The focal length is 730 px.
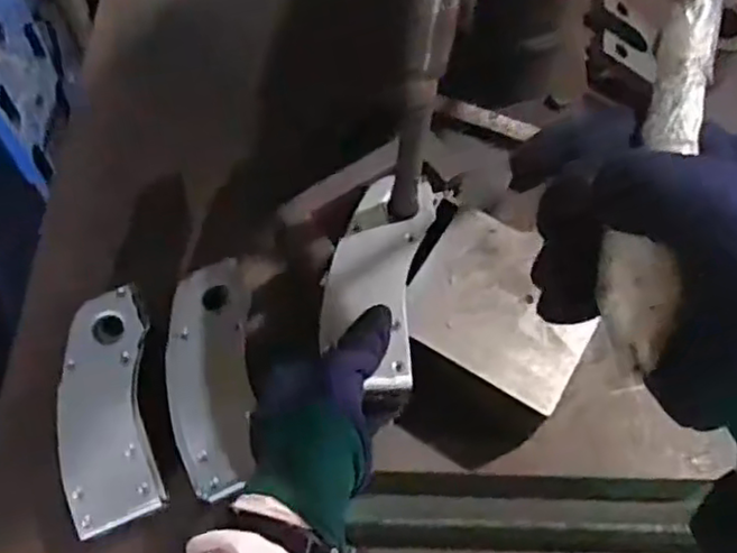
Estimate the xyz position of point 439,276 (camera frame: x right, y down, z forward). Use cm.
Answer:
(5.0, -0.1, 52.9)

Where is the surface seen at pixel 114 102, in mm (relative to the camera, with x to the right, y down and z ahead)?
(-246, -169, 696)

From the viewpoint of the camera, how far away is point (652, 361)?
0.269 metres

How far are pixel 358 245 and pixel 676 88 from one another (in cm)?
29.2

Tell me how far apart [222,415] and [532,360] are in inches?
9.16

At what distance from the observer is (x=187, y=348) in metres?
0.573

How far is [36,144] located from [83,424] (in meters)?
0.519

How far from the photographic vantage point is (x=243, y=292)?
594 millimetres

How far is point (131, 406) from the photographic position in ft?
1.827

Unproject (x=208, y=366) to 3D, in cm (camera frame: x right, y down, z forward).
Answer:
(-12.6, 6.9, 56.8)

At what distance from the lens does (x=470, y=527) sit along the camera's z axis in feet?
1.907

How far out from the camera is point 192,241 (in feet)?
2.315

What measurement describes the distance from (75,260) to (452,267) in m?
0.367

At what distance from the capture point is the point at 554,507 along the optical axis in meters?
0.570

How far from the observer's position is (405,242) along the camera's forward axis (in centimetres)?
53.7

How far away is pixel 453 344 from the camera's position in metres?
0.506

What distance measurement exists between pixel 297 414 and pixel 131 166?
1.261 ft
